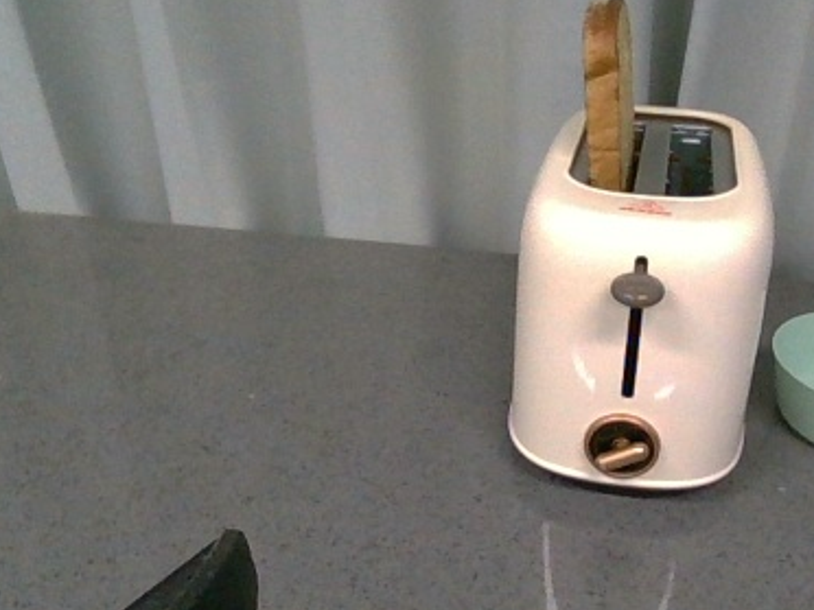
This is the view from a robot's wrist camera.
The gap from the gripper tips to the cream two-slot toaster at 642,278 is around three hundred one millimetres.
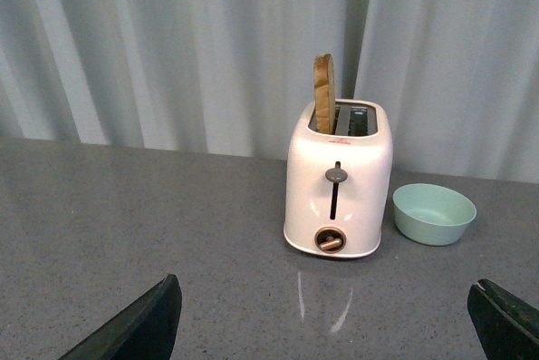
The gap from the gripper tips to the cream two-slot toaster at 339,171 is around two hundred ninety-six millimetres.
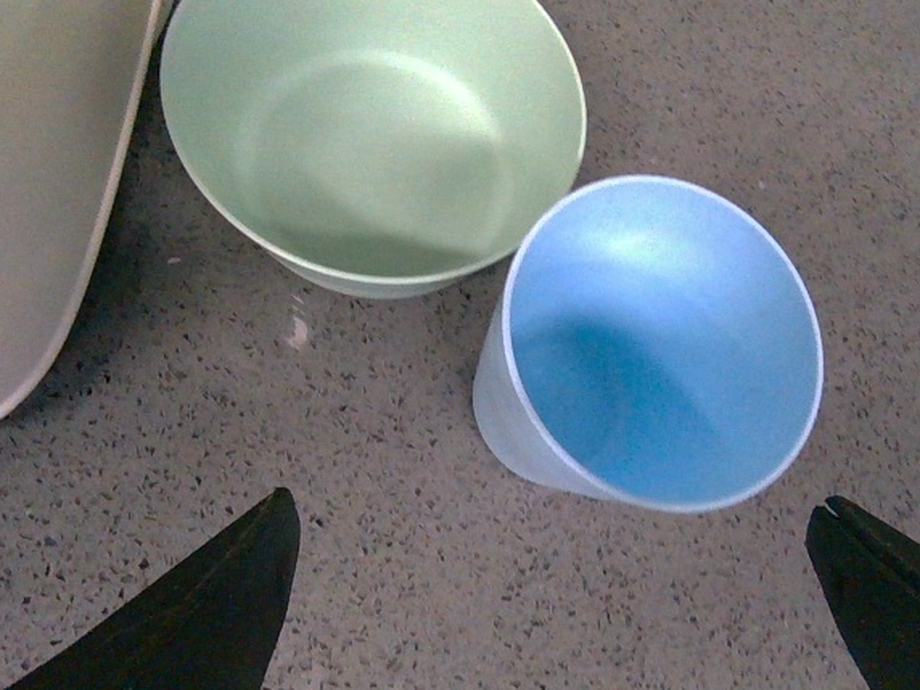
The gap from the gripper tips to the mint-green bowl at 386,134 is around one hundred sixty-nine millimetres.
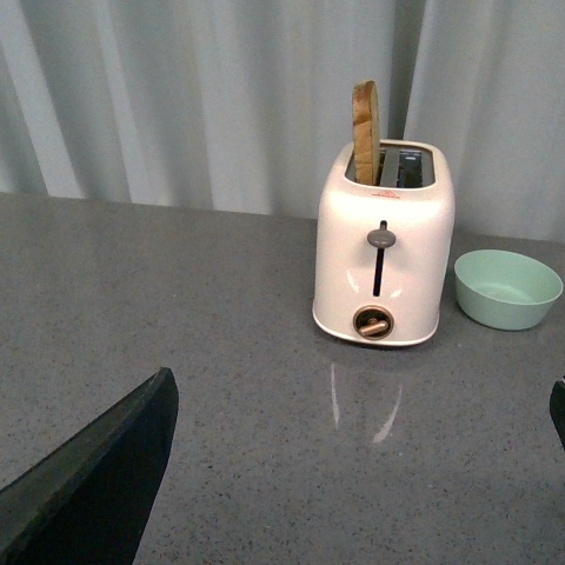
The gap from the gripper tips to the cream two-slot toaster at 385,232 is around two hundred ninety-nine millimetres.
